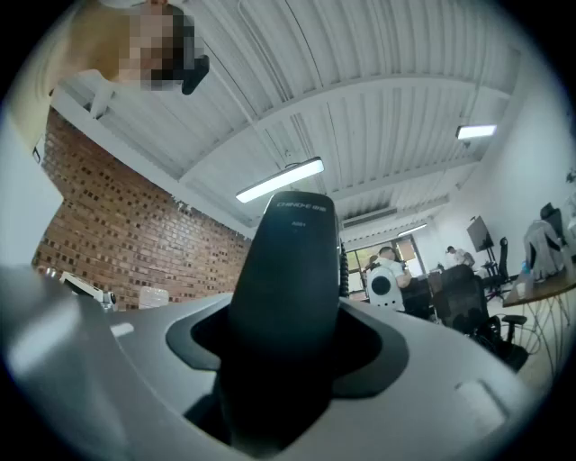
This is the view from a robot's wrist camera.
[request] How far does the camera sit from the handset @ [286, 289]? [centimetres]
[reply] 7.8 centimetres
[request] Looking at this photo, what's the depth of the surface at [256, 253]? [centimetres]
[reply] 9.2 centimetres
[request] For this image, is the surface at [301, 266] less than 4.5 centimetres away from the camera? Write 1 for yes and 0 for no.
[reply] 0
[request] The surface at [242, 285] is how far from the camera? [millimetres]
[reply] 81 millimetres
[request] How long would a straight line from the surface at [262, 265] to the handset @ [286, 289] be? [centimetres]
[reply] 2.2 centimetres
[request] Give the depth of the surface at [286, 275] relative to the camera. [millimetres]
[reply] 83 millimetres
